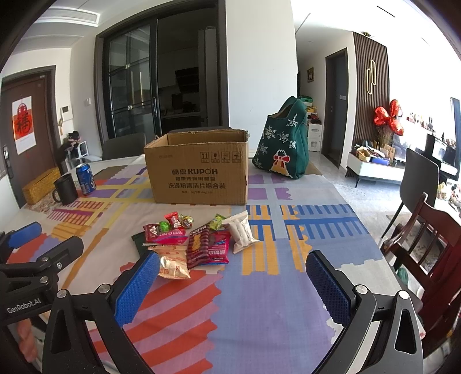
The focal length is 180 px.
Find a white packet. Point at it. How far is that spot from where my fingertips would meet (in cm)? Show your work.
Where the fingertips would meet: at (234, 247), depth ≈ 12.9 cm
White packet: at (237, 223), depth ≈ 29.7 cm
Forward = object depth − fingertip depth = 29.7 − 12.9 = 16.8 cm
Right of the fingertips ≈ 0.7 cm
Down from the fingertips ≈ 0.7 cm
Distance = √(forward² + right² + down²) = √(16.8² + 0.7² + 0.7²) = 16.8 cm
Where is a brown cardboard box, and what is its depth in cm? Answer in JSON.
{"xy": [192, 167], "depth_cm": 36.6}
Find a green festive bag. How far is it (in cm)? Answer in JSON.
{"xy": [282, 152], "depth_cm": 49.9}
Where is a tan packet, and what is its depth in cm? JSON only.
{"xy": [173, 257], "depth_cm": 24.0}
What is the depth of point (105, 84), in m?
1.34
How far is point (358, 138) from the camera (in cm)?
203.3
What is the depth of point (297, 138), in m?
0.49
